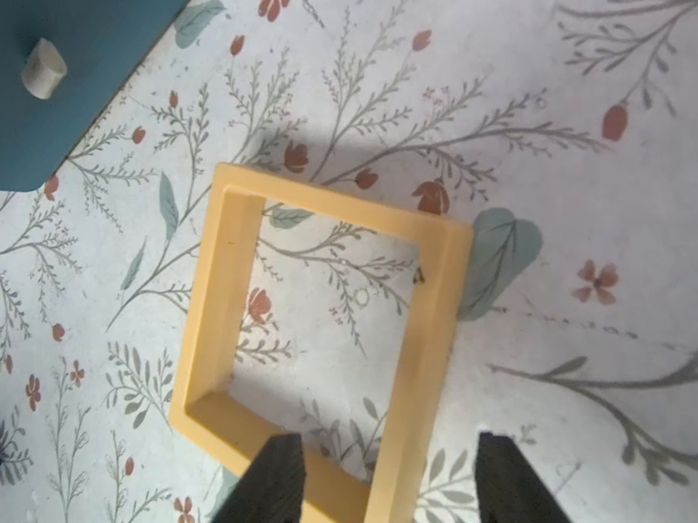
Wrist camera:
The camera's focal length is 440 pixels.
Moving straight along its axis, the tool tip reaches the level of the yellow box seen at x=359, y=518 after 1.5 centimeters.
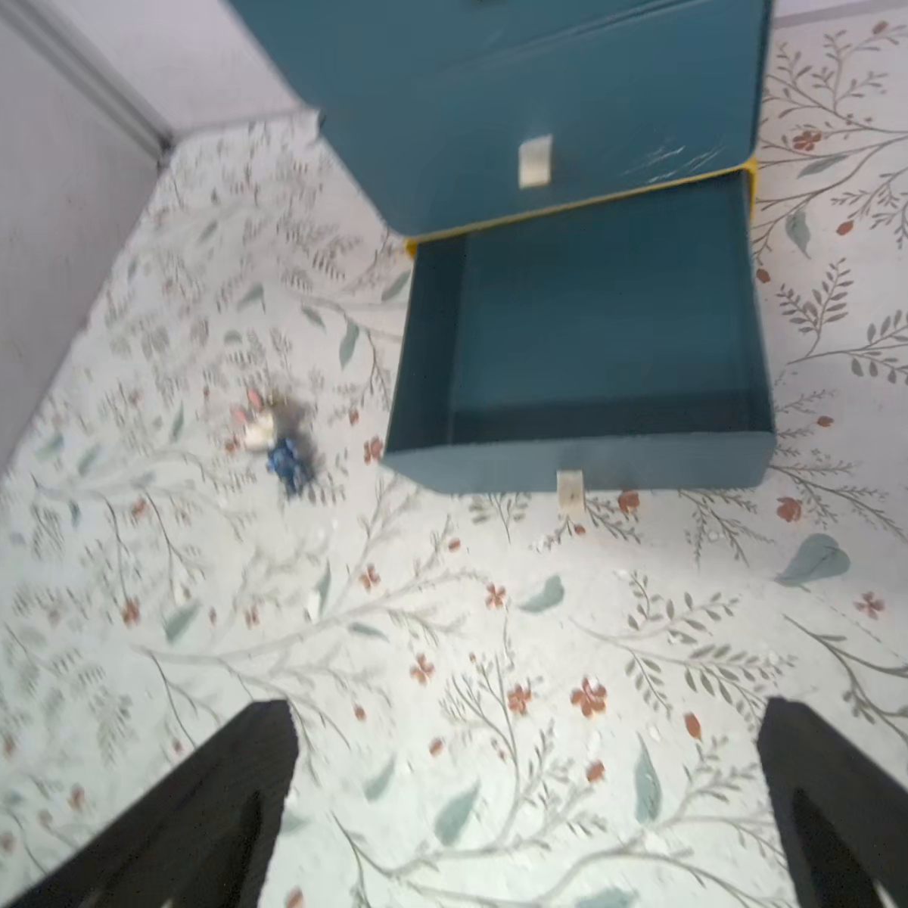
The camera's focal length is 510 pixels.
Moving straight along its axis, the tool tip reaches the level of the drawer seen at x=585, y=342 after 25.5 centimeters.
